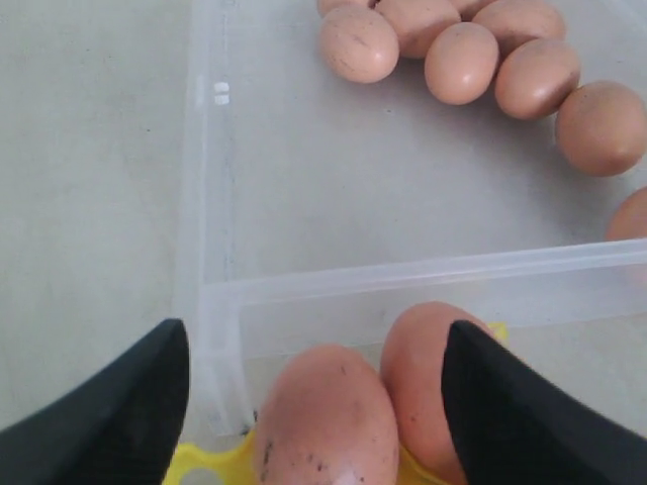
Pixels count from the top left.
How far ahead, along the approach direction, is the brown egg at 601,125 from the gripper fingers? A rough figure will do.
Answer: Looks like 0.14 meters.
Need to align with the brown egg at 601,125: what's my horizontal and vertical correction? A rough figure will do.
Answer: 0.14 meters right and 0.03 meters up, roughly.
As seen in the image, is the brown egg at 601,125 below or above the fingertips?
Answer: The brown egg at 601,125 appears above the fingertips in the image.
